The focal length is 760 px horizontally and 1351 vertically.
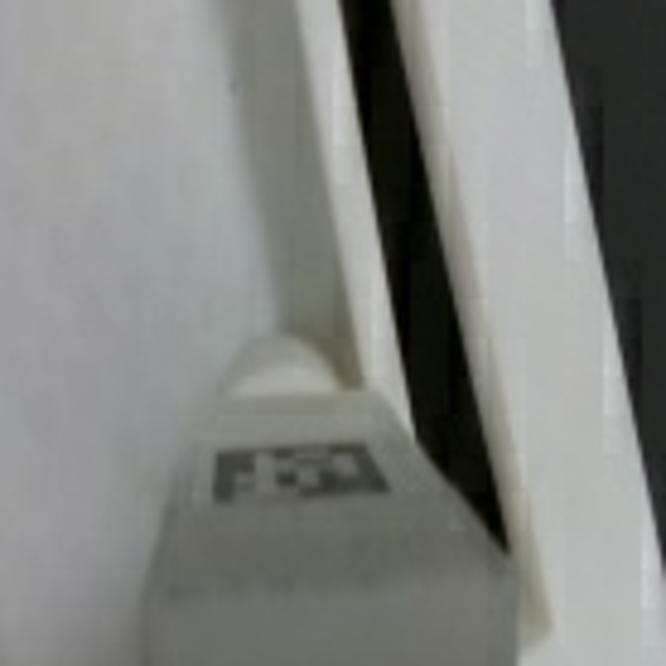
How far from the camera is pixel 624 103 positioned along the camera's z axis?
6.55 inches

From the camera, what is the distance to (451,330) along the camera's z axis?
0.164 meters

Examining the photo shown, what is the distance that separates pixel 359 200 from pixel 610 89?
5.4 cm

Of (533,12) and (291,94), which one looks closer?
(533,12)

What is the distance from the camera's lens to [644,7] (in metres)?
0.165

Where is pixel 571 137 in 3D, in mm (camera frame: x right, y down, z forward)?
(41, -19, 138)

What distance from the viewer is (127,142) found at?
16.0 centimetres

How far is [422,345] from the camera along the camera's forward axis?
164mm

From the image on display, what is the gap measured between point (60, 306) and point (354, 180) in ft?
0.214

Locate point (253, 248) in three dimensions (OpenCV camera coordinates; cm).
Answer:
(-1.7, -1.0, 16.2)

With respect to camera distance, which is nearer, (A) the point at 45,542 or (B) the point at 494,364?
(B) the point at 494,364

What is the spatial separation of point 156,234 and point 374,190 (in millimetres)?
47

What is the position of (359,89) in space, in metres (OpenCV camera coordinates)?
(0.005, -0.029, 0.161)

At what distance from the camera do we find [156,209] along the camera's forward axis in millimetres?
161

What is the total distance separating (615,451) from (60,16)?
120 mm

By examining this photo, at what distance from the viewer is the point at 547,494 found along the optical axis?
0.465 ft

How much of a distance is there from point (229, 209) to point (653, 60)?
0.090 m

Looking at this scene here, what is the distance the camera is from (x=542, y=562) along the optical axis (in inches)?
5.60

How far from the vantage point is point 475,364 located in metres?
0.141

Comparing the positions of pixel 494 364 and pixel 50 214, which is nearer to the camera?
pixel 494 364

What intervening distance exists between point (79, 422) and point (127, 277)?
0.021 meters
